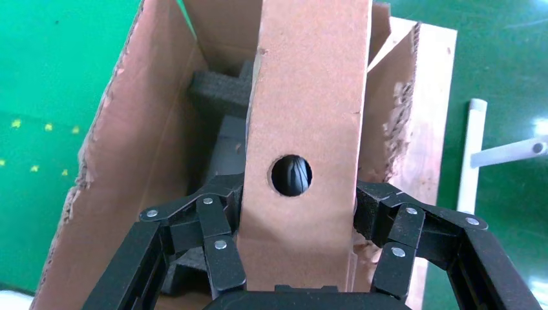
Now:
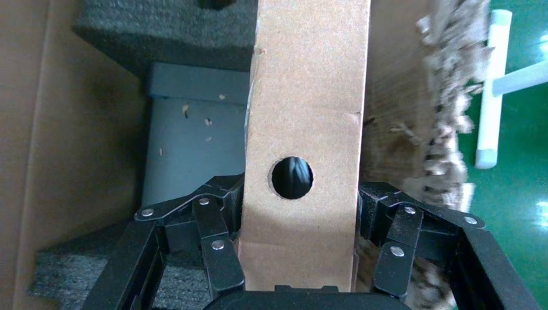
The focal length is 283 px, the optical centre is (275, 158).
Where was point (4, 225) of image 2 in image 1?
[135, 201]
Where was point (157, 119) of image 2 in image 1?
[217, 151]
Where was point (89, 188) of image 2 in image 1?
[168, 190]
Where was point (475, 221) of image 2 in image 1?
on the gripper
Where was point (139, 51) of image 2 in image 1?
[220, 108]
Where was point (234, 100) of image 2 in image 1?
hidden
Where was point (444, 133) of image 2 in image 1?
[388, 176]
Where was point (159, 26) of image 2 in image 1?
[241, 98]
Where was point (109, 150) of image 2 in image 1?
[182, 168]
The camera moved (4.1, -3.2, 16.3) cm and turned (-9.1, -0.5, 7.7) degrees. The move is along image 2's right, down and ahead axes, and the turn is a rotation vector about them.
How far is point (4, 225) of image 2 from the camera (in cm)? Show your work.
In image 1: (135, 201)
Lens distortion: small
Corrected for the turn = (135, 201) rotated by (9.1, 0.5, -7.7) degrees = (144, 174)
Shift in x = 144 - 4 = 140 px
Pixels from centre = 144 - 275 = -131 px
Depth = (focal length × move right - pixels from centre × move ahead) / shift = (283 × 4.1 - (-131) × 16.3) / 140 = (1160.3 - (-2135.3)) / 140 = 3295.6 / 140 = 23.5 cm
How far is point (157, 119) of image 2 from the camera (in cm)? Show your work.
In image 1: (217, 151)
Lens distortion: small
Corrected for the turn = (217, 151) rotated by (9.1, 0.5, -7.7) degrees = (215, 114)
Shift in x = 215 - 157 = 58 px
Pixels from centre = 215 - 275 = -60 px
Depth = (focal length × move right - pixels from centre × move ahead) / shift = (283 × 4.1 - (-60) × 16.3) / 58 = (1160.3 - (-978)) / 58 = 2138.3 / 58 = 36.9 cm
